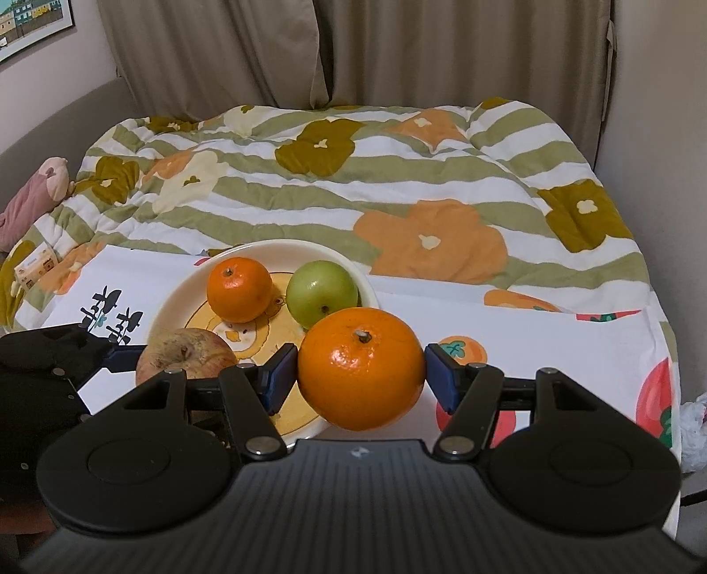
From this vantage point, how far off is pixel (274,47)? Roughly 93.5 cm
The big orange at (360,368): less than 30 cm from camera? Yes
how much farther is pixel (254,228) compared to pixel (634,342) Roughly 49.6 cm
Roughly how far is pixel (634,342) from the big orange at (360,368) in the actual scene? Roughly 25.2 cm
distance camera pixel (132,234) Roughly 76.8 cm
